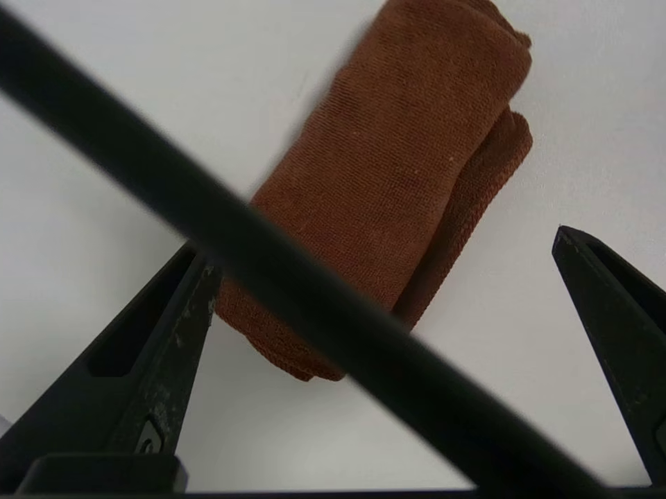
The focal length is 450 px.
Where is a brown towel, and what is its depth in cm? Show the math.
Pixel: (405, 154)
Edge pixels: (332, 85), (494, 194)
Apparent size = √((494 − 332)² + (194 − 85)²) = 195 px
Physical size ≈ 7.7 cm
Depth = focal length × physical size ÷ apparent size = 450 × 7.7 ÷ 195 = 17.8 cm
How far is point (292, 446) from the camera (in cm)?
25.9
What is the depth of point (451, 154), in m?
0.166
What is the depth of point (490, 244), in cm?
21.3
